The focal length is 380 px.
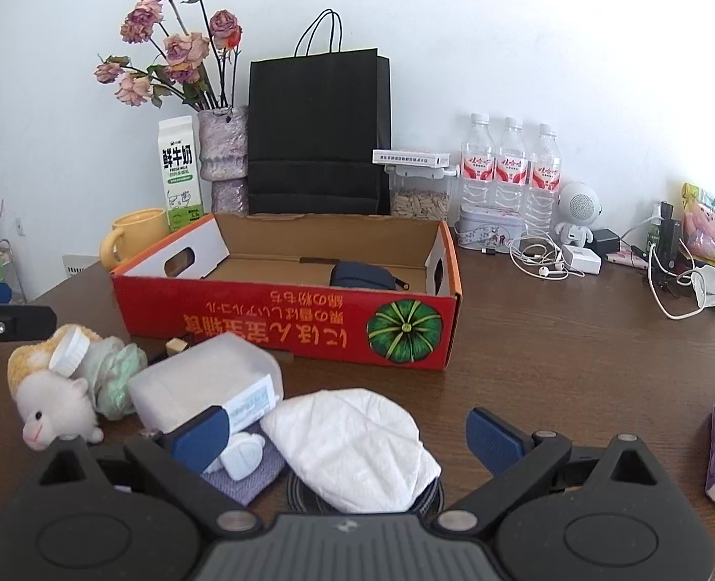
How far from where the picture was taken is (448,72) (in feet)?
1.958

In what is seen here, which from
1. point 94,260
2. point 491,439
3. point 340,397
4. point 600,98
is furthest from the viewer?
point 94,260

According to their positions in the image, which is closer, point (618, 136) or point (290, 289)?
point (290, 289)

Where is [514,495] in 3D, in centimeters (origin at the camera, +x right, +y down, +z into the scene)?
(3.0, 3.8, 5.9)

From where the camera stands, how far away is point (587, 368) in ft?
0.991

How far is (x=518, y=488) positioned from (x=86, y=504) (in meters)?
0.082

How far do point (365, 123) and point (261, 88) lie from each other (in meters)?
0.210

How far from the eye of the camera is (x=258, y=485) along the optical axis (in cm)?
19.4

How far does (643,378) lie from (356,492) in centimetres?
30.3

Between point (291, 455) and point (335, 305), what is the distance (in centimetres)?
12.3

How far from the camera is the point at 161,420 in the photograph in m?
0.181

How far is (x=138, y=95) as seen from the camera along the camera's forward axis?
549mm

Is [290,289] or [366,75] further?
[366,75]

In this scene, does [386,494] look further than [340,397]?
No

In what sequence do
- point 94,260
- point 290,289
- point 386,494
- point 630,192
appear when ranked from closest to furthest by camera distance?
point 386,494, point 290,289, point 630,192, point 94,260

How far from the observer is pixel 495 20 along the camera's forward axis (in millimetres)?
527

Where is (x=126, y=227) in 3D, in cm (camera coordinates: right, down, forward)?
(-34.5, -10.2, 48.3)

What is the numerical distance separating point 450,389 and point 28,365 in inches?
13.39

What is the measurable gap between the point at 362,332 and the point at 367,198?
0.384 metres

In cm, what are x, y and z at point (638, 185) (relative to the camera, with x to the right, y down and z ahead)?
(55.0, -21.9, 56.4)

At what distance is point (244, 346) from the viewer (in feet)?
0.770

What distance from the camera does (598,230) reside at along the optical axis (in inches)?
24.18

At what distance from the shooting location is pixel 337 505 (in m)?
0.173
